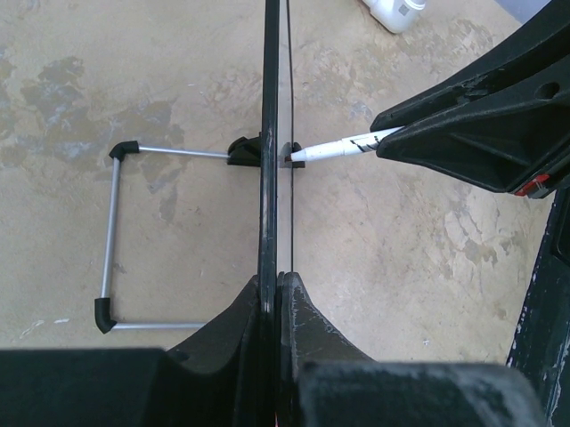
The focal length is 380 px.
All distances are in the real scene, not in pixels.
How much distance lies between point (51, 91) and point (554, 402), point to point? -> 57.5 centimeters
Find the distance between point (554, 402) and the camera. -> 38.8 centimeters
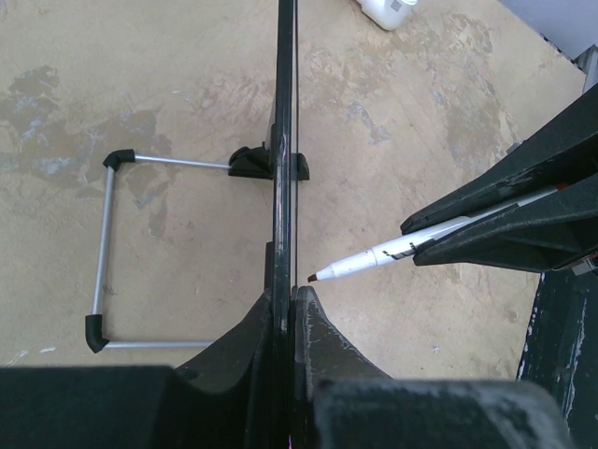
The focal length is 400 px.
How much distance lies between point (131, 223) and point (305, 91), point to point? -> 21.9 centimeters
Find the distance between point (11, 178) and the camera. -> 30.4 centimeters
